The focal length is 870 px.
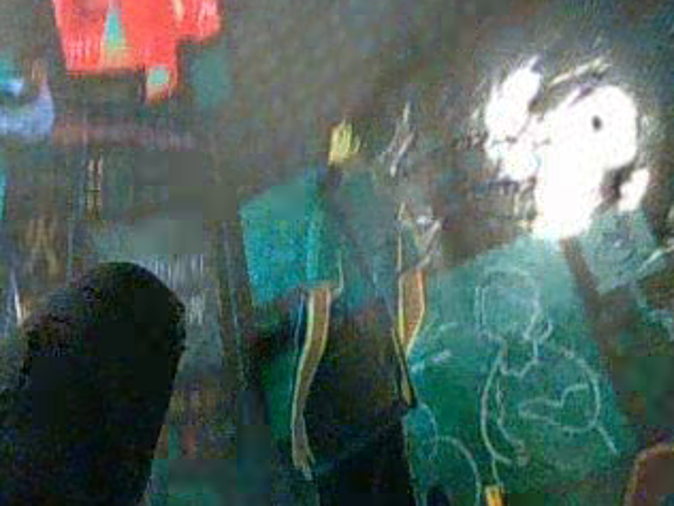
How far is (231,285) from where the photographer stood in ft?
0.361

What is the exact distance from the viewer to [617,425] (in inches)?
3.15

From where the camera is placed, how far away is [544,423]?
0.084m

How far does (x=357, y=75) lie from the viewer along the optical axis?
100mm

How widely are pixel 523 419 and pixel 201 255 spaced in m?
0.048

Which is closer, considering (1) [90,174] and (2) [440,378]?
(2) [440,378]

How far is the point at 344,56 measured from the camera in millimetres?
101

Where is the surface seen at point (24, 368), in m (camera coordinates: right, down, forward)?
(-0.025, 0.009, 0.073)

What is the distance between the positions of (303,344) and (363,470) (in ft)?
0.053

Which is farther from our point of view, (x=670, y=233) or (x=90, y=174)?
(x=90, y=174)

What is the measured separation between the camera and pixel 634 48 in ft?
0.269

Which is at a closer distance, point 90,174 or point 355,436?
point 355,436

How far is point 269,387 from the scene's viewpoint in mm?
106

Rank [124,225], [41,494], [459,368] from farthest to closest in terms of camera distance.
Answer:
[124,225] > [459,368] > [41,494]

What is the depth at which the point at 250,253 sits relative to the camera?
108 mm

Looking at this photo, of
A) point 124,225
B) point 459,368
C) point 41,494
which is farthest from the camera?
point 124,225

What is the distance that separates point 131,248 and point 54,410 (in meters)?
0.050

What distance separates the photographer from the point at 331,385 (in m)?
0.100

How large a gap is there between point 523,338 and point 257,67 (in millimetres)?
48

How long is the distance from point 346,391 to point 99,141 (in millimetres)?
52

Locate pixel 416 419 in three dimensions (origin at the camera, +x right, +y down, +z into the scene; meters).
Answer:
(0.009, 0.018, 0.093)

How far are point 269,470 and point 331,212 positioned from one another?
0.105ft

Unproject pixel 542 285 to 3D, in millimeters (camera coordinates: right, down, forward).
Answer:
(21, 3, 86)
